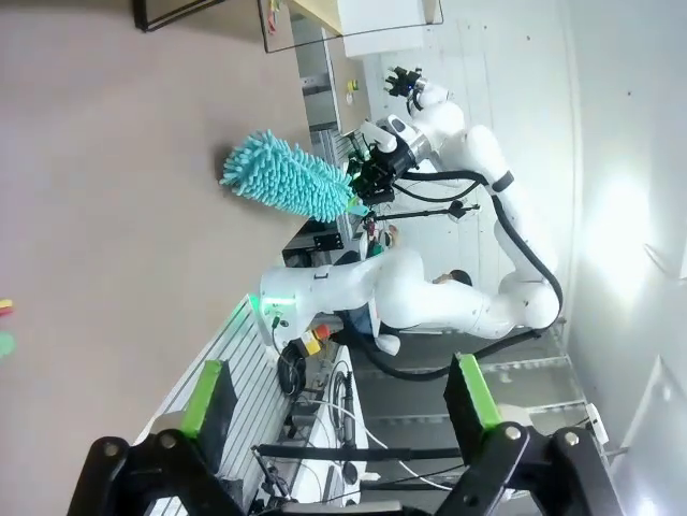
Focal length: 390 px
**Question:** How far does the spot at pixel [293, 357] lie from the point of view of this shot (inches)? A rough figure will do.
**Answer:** approximately 43 inches

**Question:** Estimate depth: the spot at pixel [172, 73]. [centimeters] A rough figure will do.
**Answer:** approximately 42 centimeters

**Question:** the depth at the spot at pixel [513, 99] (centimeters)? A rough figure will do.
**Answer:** approximately 287 centimeters

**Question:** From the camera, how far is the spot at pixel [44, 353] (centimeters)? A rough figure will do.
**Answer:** approximately 24 centimeters

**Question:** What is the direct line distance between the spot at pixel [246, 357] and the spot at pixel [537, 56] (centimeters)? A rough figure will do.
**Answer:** approximately 326 centimeters

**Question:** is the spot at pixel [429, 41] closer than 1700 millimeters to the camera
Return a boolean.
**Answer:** false

